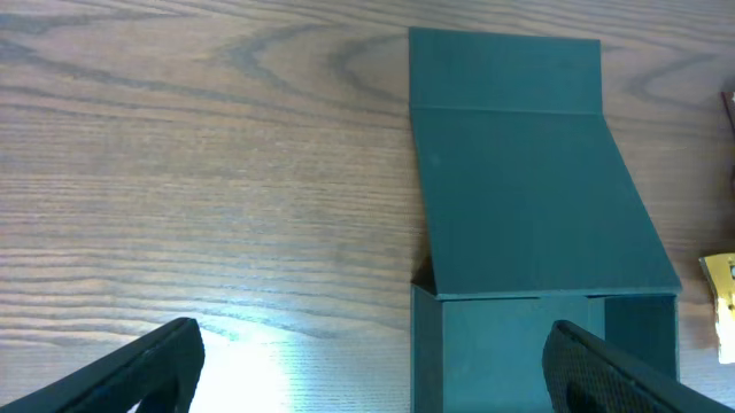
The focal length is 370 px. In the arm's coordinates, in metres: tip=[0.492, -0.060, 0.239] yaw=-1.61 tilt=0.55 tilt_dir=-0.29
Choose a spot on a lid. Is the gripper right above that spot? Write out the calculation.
Lid: pixel (542, 231)
Where the gripper would land: (328, 263)
Offset right in the picture ≈ 0.168 m
Offset up in the picture ≈ 0.030 m
Picture right, in the arm's axes = (cos(yaw), sin(yaw)) = (cos(-1.61), sin(-1.61)) = (-0.039, -0.999)
Picture up, in the arm's axes = (-sin(yaw), cos(yaw)) = (0.999, -0.039)
Move = offset right × picture right + offset up × picture up = 0.168 × (-0.039, -0.999) + 0.030 × (0.999, -0.039) = (0.023, -0.169) m
Goal = tip + move = (0.492, -0.060) + (0.023, -0.169) = (0.515, -0.229) m
Distance to move = √(0.023² + (-0.169)²) = 0.171 m
Lined up (within 0.02 m)? 0.171 ≥ 0.02, so no
